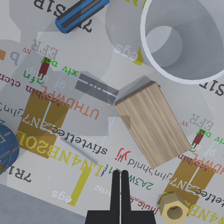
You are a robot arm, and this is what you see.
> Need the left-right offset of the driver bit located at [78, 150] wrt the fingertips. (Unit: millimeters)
left by 53 mm
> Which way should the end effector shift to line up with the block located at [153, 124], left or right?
right
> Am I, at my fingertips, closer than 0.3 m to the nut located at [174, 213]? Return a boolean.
true
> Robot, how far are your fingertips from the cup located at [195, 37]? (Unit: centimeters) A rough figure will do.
15 cm
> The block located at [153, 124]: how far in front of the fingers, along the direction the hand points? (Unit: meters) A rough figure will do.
0.07 m
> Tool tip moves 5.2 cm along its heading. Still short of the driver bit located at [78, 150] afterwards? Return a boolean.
true
